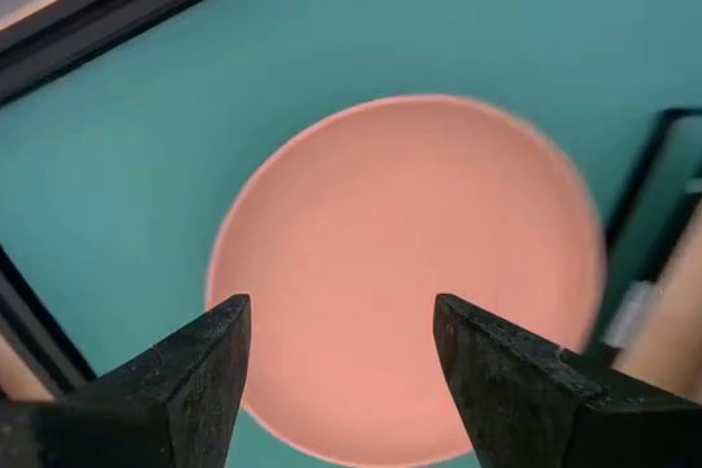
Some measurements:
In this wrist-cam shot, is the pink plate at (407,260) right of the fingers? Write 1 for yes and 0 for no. 1
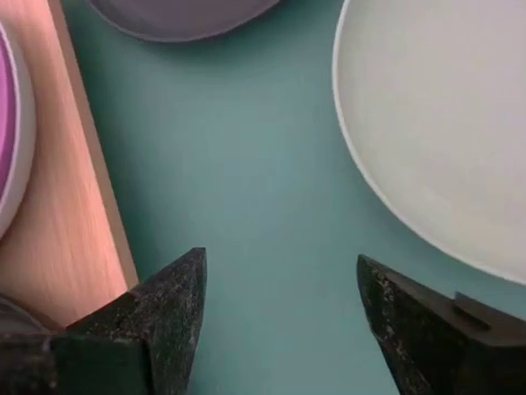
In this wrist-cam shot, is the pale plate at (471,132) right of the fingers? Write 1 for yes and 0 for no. 1
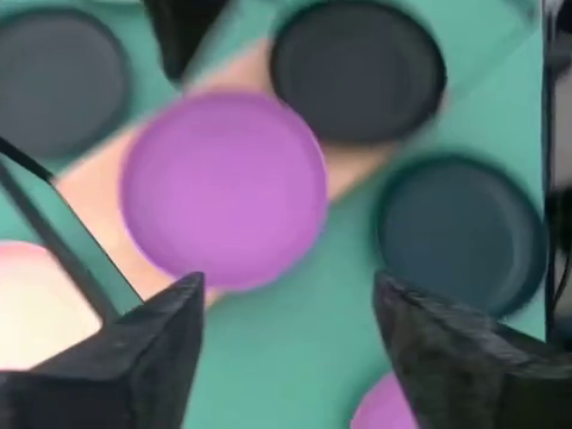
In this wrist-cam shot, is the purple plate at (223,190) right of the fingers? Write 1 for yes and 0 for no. 0
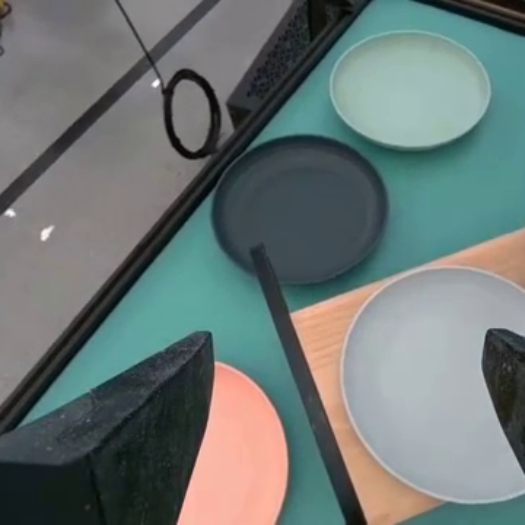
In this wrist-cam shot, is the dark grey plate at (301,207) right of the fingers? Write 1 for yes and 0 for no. 0
